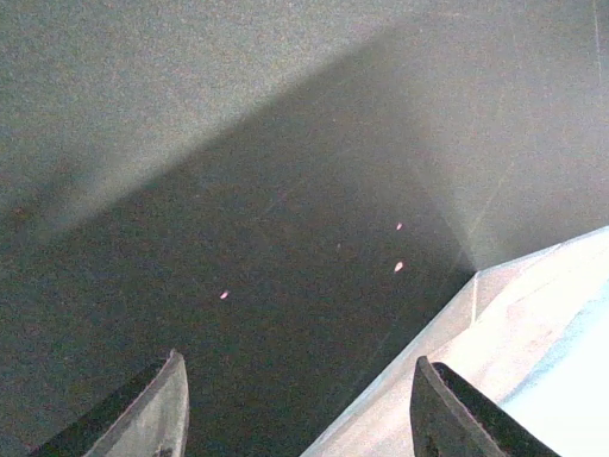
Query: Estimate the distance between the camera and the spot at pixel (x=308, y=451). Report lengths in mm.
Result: about 185 mm
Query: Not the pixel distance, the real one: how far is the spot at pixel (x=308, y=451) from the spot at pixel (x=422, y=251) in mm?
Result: about 94 mm
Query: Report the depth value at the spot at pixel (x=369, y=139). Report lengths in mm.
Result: about 167 mm
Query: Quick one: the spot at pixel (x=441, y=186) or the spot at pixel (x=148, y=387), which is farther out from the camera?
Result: the spot at pixel (x=441, y=186)
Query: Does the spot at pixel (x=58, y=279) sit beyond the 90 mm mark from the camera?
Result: yes
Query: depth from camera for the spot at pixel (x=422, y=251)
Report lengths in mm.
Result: about 201 mm
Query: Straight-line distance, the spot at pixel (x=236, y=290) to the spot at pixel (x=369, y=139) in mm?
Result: about 71 mm
